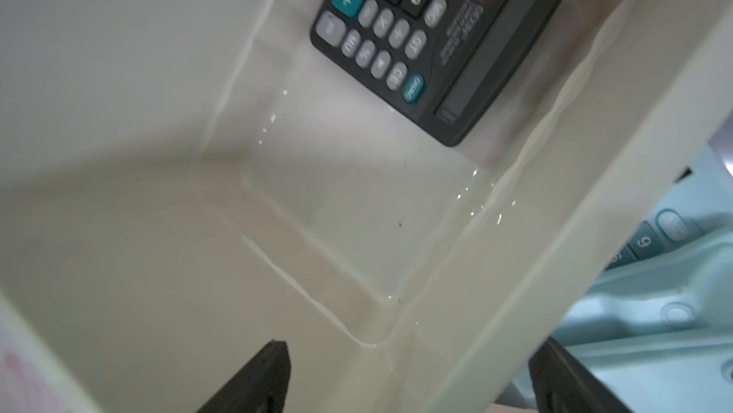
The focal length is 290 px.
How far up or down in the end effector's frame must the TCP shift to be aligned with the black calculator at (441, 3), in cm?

up 10.1

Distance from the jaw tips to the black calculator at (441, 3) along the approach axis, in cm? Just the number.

14.4

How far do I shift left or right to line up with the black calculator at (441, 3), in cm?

right 1.9

